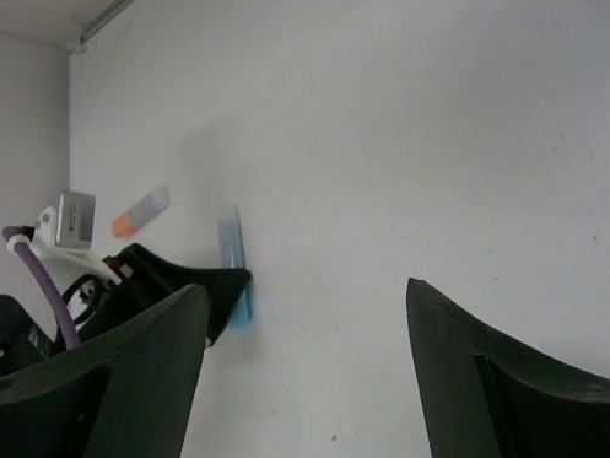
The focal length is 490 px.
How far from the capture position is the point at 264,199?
43.9 centimetres

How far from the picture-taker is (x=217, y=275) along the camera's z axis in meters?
0.417

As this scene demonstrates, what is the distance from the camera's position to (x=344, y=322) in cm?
37.1

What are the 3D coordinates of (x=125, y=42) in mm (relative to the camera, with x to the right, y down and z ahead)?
(-235, -245, 643)

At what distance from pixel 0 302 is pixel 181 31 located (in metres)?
0.372

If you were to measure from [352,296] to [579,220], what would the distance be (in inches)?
6.57

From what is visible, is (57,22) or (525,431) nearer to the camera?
(525,431)

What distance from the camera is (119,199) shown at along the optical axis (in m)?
0.640

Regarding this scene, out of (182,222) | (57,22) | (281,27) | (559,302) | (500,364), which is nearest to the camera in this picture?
(500,364)

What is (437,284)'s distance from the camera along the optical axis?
12.46 inches

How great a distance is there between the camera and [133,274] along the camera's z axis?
1.174 feet

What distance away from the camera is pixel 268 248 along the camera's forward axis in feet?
1.423

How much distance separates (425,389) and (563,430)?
2.98 inches

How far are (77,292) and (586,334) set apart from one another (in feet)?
1.073

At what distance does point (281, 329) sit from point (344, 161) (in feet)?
0.507

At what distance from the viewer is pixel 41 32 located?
765mm

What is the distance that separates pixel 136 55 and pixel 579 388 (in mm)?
654

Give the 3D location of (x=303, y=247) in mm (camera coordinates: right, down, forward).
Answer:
(-1, 15, 404)

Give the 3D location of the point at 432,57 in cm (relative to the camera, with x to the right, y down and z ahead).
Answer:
(8.6, -11.6, 32.3)

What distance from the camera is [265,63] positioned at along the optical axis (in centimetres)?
44.2

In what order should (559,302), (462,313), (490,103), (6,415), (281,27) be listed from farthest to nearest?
(281,27) > (490,103) > (559,302) > (462,313) > (6,415)

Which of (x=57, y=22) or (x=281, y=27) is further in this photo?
(x=57, y=22)

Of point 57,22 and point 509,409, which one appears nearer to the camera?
point 509,409
